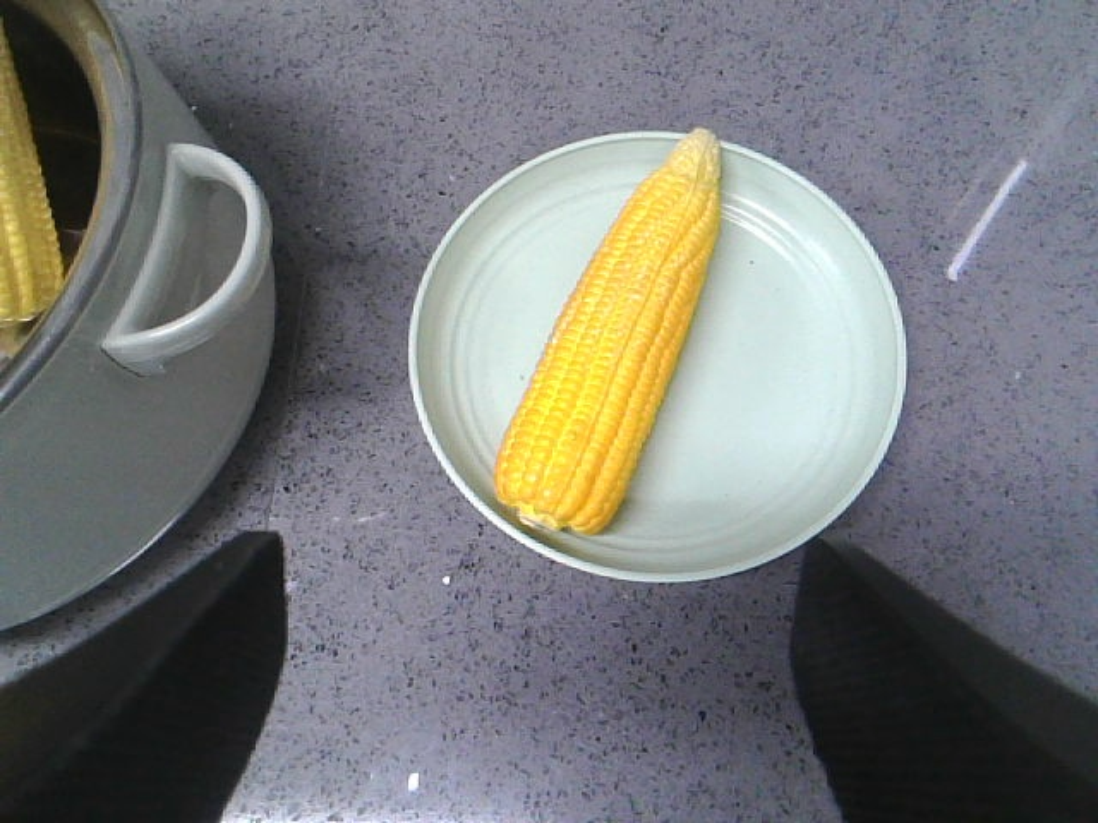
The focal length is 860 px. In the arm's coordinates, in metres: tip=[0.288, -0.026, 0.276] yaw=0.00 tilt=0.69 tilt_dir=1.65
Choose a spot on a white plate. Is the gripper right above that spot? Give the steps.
White plate: at (776, 424)
Going straight down, the gripper lands at: (576, 648)
Error right in the picture ≈ 0.081 m
Error up in the picture ≈ 0.088 m
Picture right, in the arm's axes = (cos(yaw), sin(yaw)) = (cos(0.00), sin(0.00)) = (1.000, 0.000)
Picture up, in the arm's axes = (-sin(yaw), cos(yaw)) = (0.000, 1.000)
Move = error right × picture right + error up × picture up = 0.081 × (1.000, 0.000) + 0.088 × (0.000, 1.000) = (0.081, 0.088) m
New position = tip + move = (0.288, -0.026) + (0.081, 0.088) = (0.369, 0.062) m
Length of the move = √(0.081² + 0.088²) = 0.120 m
Lined up (within 0.02 m)? 0.120 ≥ 0.02, so no
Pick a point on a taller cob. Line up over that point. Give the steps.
Taller cob: at (580, 424)
Going straight down, the gripper lands at: (576, 648)
Error right in the picture ≈ 0.002 m
Error up in the picture ≈ 0.075 m
Picture right, in the arm's axes = (cos(yaw), sin(yaw)) = (cos(0.00), sin(0.00)) = (1.000, 0.000)
Picture up, in the arm's axes = (-sin(yaw), cos(yaw)) = (0.000, 1.000)
Move = error right × picture right + error up × picture up = 0.002 × (1.000, 0.000) + 0.075 × (0.000, 1.000) = (0.002, 0.075) m
New position = tip + move = (0.288, -0.026) + (0.002, 0.075) = (0.290, 0.049) m
Length of the move = √(0.002² + 0.075²) = 0.075 m
Lined up to begin with (within 0.02 m)? 0.075 ≥ 0.02, so no
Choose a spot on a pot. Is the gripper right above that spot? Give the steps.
Pot: at (131, 384)
Going straight down, the gripper lands at: (576, 648)
Error right in the picture ≈ -0.135 m
Error up in the picture ≈ 0.074 m
Picture right, in the arm's axes = (cos(yaw), sin(yaw)) = (cos(0.00), sin(0.00)) = (1.000, 0.000)
Picture up, in the arm's axes = (-sin(yaw), cos(yaw)) = (0.000, 1.000)
Move = error right × picture right + error up × picture up = -0.135 × (1.000, 0.000) + 0.074 × (0.000, 1.000) = (-0.135, 0.074) m
New position = tip + move = (0.288, -0.026) + (-0.135, 0.074) = (0.153, 0.048) m
Length of the move = √((-0.135)² + 0.074²) = 0.154 m
Lined up (within 0.02 m)? 0.154 ≥ 0.02, so no
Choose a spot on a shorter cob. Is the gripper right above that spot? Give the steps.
Shorter cob: at (31, 270)
Going straight down, the gripper lands at: (576, 648)
Error right in the picture ≈ -0.188 m
Error up in the picture ≈ 0.122 m
Picture right, in the arm's axes = (cos(yaw), sin(yaw)) = (cos(0.00), sin(0.00)) = (1.000, 0.000)
Picture up, in the arm's axes = (-sin(yaw), cos(yaw)) = (0.000, 1.000)
Move = error right × picture right + error up × picture up = -0.188 × (1.000, 0.000) + 0.122 × (0.000, 1.000) = (-0.188, 0.122) m
New position = tip + move = (0.288, -0.026) + (-0.188, 0.122) = (0.100, 0.096) m
Length of the move = √((-0.188)² + 0.122²) = 0.224 m
Lined up (within 0.02 m)? 0.224 ≥ 0.02, so no
